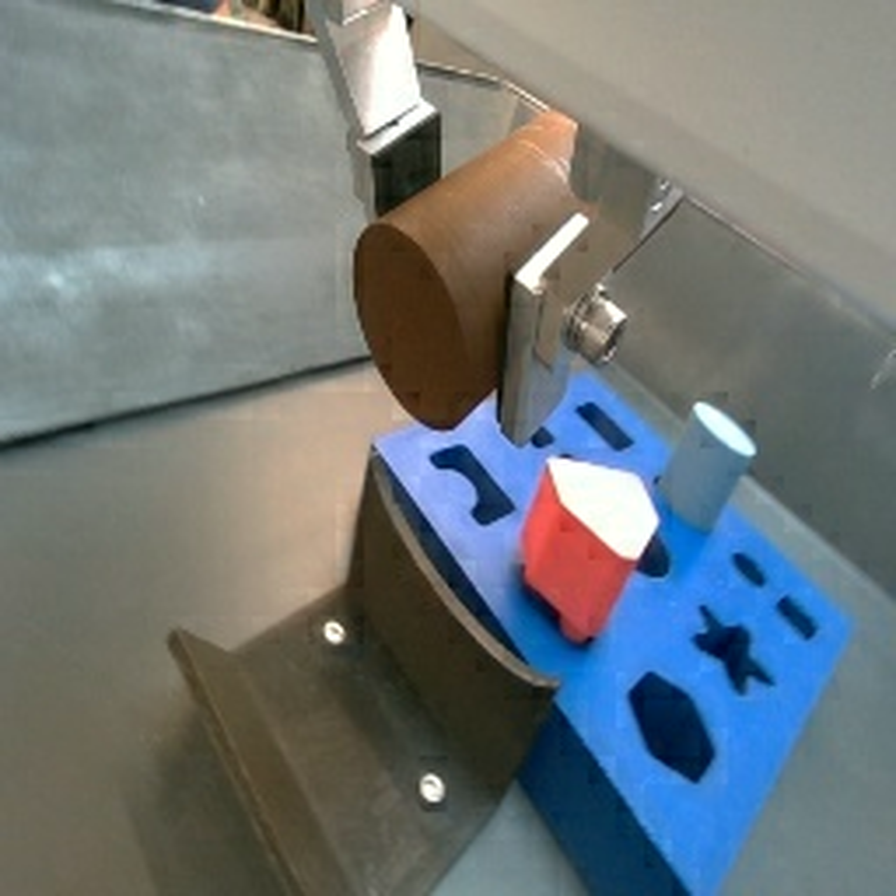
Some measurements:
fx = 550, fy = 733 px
(1) Suppose the fingers open to 8cm. Is the red angular block located at (586, 530) narrow enough to slip between them? Format: JSON
Solution: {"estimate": true}
(2) Is the blue board located at (670, 733) located up or down from the red angular block located at (586, 530), as seen in the picture? Format: JSON
Solution: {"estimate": "down"}
